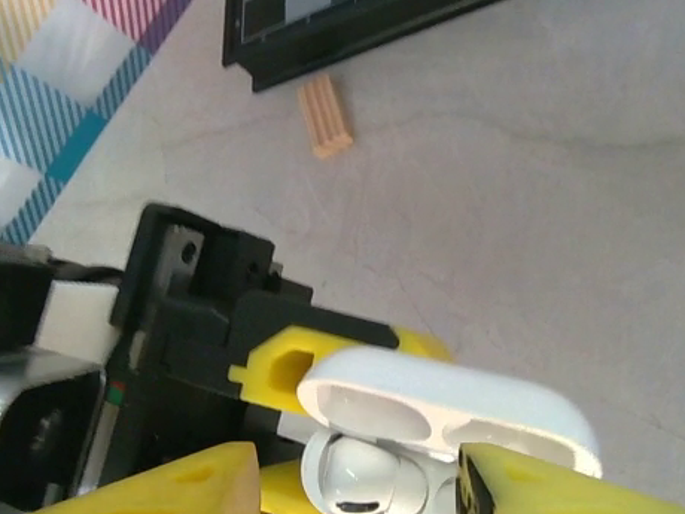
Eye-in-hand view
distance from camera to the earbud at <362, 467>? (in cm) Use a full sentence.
Measured from the camera, the earbud at <362, 467> is 12.2 cm away.
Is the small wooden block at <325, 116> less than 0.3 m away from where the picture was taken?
no
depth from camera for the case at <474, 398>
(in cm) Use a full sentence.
The depth of the case at <474, 398> is 10.9 cm.
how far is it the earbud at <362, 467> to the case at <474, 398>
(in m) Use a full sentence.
distance from the earbud at <362, 467> to the case at <474, 398> is roughly 0.030 m
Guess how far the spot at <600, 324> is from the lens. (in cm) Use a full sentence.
From the viewpoint of this photo, the spot at <600, 324> is 31.1 cm away.
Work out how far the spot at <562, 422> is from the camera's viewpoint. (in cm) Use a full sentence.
The z-distance from the camera to the spot at <562, 422> is 10.5 cm.
